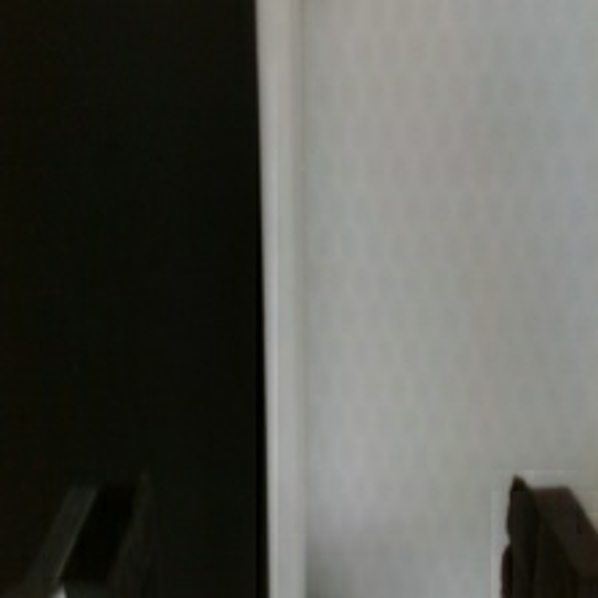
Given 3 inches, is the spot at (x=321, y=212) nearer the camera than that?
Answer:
no
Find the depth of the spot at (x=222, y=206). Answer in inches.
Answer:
4.9
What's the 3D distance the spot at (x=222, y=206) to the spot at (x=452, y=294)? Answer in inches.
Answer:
2.7
